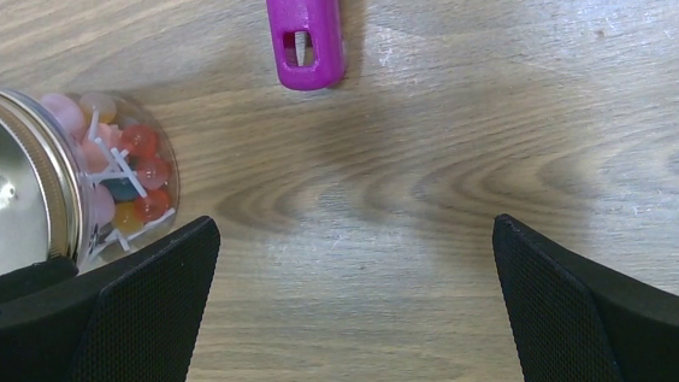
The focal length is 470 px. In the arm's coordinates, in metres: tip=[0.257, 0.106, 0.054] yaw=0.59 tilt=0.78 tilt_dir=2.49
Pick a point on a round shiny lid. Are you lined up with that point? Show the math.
Round shiny lid: at (33, 225)
Spot straight below the gripper: (388, 200)
Gap right in the image ≈ -0.103 m
Gap up in the image ≈ -0.001 m
Image right, in the arm's axes = (cos(yaw), sin(yaw)) = (cos(0.59), sin(0.59)) = (0.831, 0.556)
Image up, in the arm's axes = (-sin(yaw), cos(yaw)) = (-0.556, 0.831)
Move = gap right × image right + gap up × image up = -0.103 × (0.831, 0.556) + (-0.001) × (-0.556, 0.831) = (-0.085, -0.058) m
Target = tip + move = (0.257, 0.106) + (-0.085, -0.058) = (0.172, 0.048) m
Distance to move = √((-0.085)² + (-0.058)²) = 0.103 m
Lined up (within 0.02 m)? 0.103 ≥ 0.02, so no
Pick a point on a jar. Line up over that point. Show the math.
Jar: at (81, 174)
Spot straight below the gripper: (388, 200)
Gap right in the image ≈ -0.102 m
Gap up in the image ≈ 0.014 m
Image right, in the arm's axes = (cos(yaw), sin(yaw)) = (cos(0.59), sin(0.59)) = (0.831, 0.556)
Image up, in the arm's axes = (-sin(yaw), cos(yaw)) = (-0.556, 0.831)
Move = gap right × image right + gap up × image up = -0.102 × (0.831, 0.556) + 0.014 × (-0.556, 0.831) = (-0.093, -0.045) m
Target = tip + move = (0.257, 0.106) + (-0.093, -0.045) = (0.164, 0.061) m
Distance to move = √((-0.093)² + (-0.045)²) = 0.103 m
Lined up already (within 0.02 m)? 0.103 ≥ 0.02, so no
